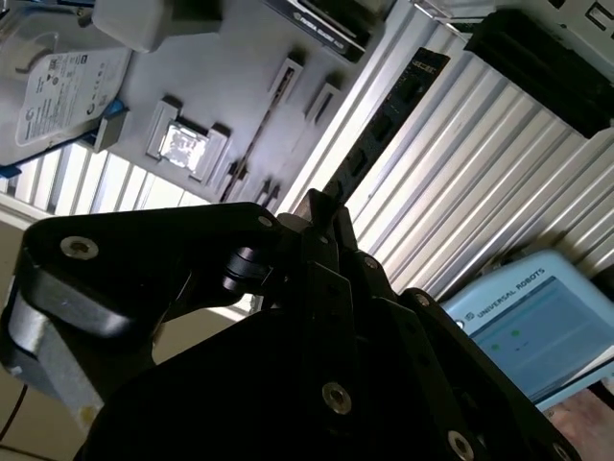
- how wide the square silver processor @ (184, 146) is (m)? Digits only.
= 0.036
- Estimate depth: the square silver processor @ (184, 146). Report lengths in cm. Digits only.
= 33.6
